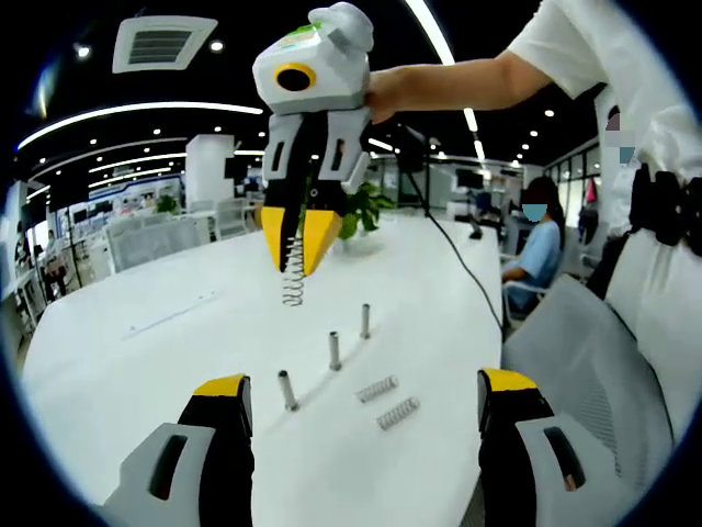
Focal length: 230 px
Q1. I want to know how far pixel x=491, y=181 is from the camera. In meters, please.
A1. Around 4.605 m.

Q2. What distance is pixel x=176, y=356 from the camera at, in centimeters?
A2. It's about 26.6 cm away.

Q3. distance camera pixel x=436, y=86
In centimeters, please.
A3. Close to 18.3 cm.

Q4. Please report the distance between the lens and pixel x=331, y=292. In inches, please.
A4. Around 20.4 in.

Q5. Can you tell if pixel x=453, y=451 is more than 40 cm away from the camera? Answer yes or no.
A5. no

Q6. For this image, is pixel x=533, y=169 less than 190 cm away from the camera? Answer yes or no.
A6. no

